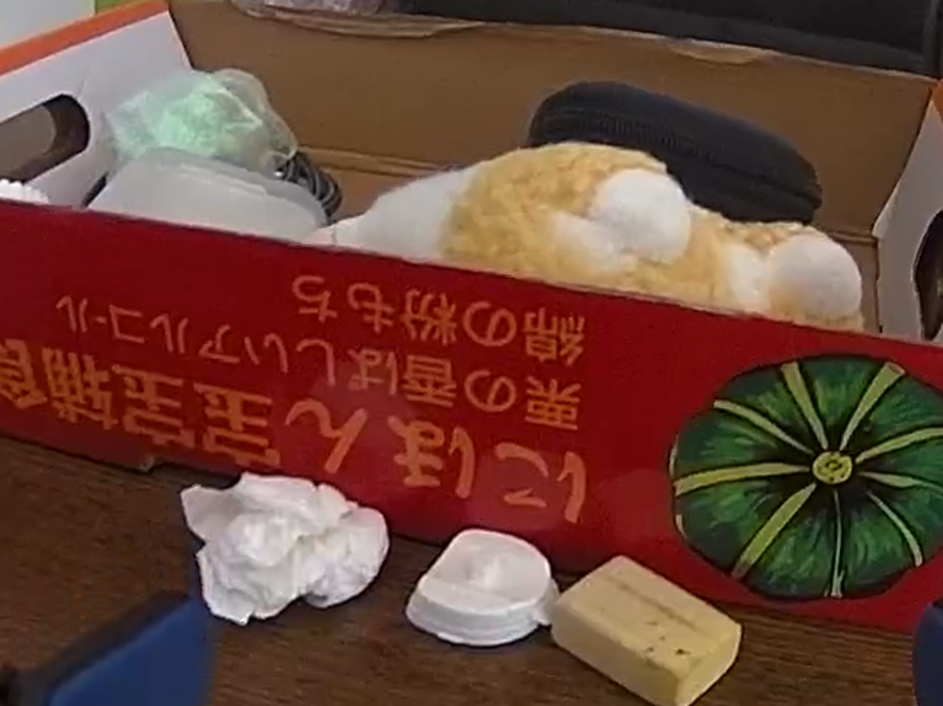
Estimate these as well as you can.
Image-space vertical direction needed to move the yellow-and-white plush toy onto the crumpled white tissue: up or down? down
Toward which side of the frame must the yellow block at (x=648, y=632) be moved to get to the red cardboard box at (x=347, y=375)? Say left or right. left
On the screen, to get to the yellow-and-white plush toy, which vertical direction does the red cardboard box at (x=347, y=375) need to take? up
